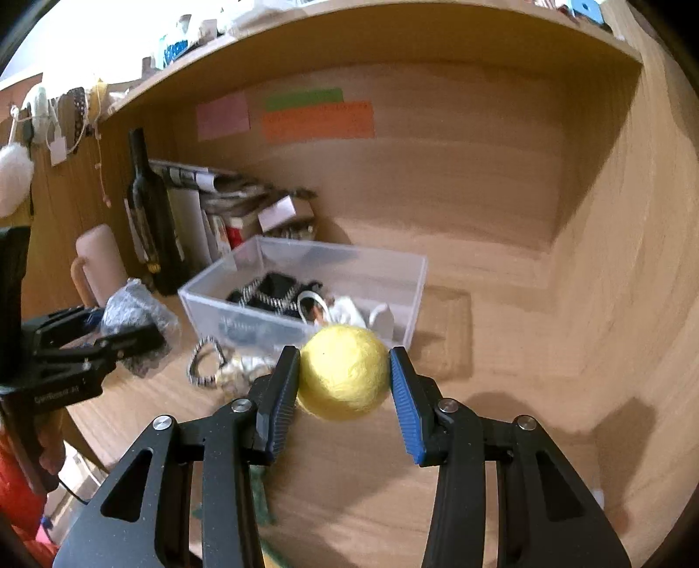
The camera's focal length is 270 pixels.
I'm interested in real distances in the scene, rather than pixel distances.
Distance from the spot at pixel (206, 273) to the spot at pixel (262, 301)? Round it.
About 8 cm.
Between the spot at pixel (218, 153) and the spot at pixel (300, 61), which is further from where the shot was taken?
The spot at pixel (218, 153).
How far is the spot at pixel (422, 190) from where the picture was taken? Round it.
About 40 cm.
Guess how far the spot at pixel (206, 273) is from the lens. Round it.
About 31 cm.
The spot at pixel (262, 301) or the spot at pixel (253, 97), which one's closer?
The spot at pixel (262, 301).
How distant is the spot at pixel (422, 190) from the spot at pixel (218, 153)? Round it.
About 42 cm.
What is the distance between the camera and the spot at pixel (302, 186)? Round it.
About 46 cm.
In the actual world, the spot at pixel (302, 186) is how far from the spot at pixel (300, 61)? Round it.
About 23 cm.
